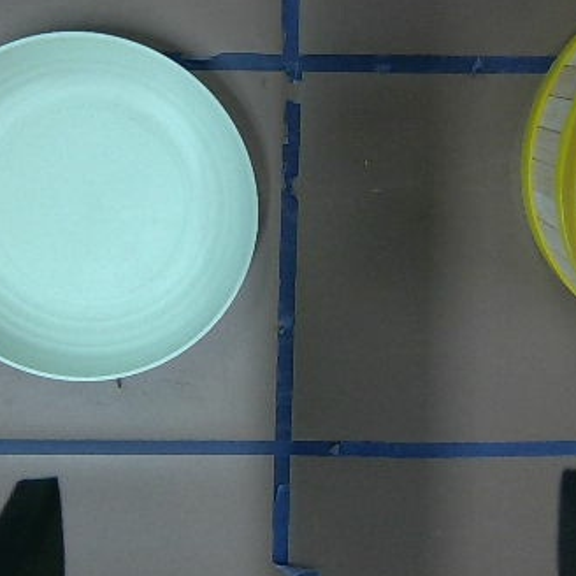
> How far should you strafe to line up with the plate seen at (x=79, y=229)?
Best guess: 4.4in to the left.
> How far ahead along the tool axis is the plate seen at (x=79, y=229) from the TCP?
12.9in forward.
